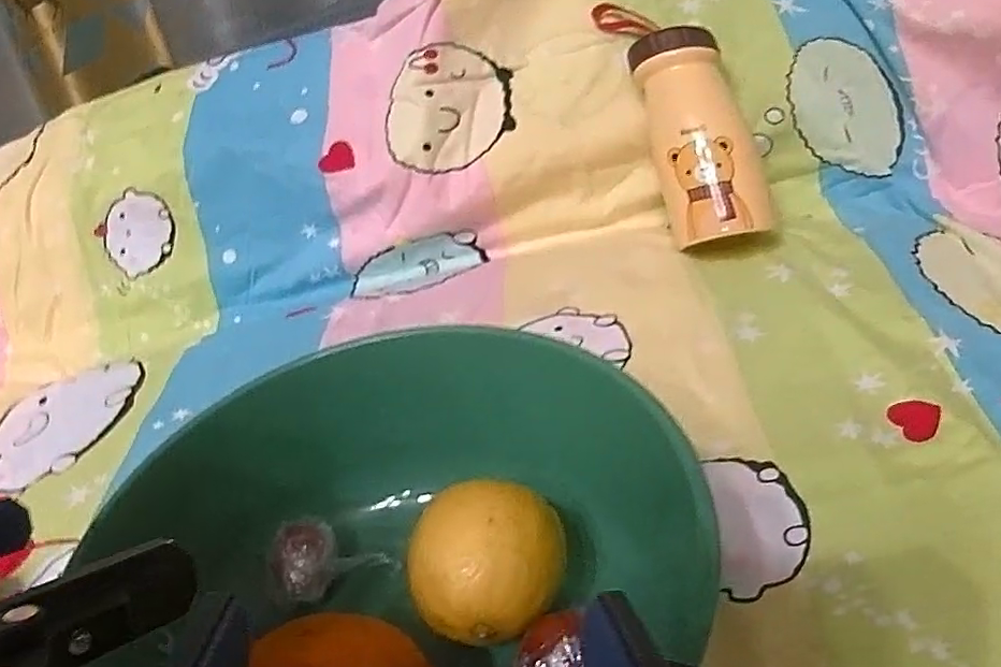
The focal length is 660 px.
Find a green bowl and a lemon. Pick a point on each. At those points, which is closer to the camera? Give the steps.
Green bowl: at (348, 437), depth ≈ 26.7 cm
Lemon: at (486, 559), depth ≈ 20.2 cm
Comparison: 20.2 < 26.7
Closer: lemon
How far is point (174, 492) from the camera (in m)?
0.25
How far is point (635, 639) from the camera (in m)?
0.10
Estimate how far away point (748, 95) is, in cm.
36.8
